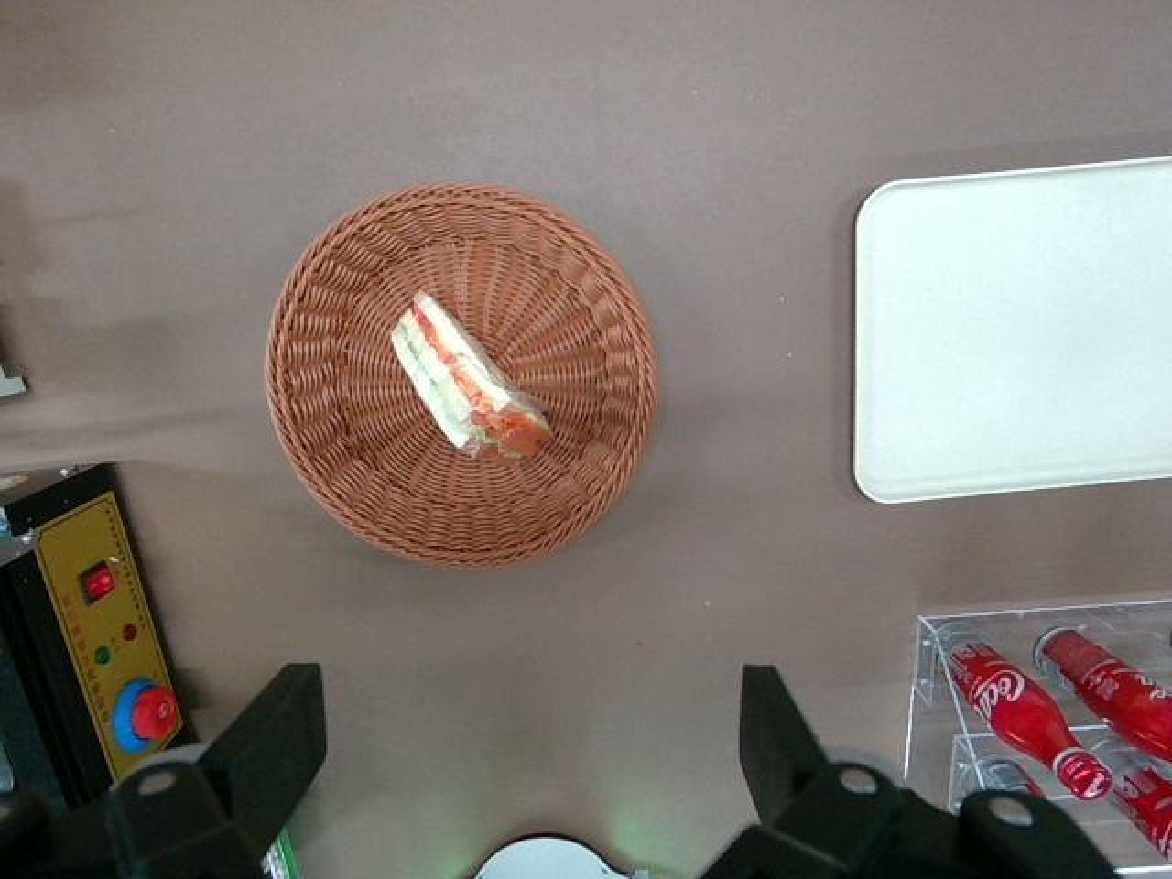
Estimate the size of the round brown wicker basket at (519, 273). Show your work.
Real span ~ 28.9 cm
Edges: (266, 374), (654, 374)
Span in pixels = 654 - 266 = 388 px
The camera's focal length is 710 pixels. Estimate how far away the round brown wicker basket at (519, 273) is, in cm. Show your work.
Depth = focal length * real span / span in pixels = 710 * 28.9 / 388 = 52.9 cm
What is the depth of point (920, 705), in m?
0.675
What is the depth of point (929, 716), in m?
0.679
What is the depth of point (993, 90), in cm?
54.1
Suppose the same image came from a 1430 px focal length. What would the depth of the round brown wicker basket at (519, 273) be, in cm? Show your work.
Depth = focal length * real span / span in pixels = 1430 * 28.9 / 388 = 106.5 cm
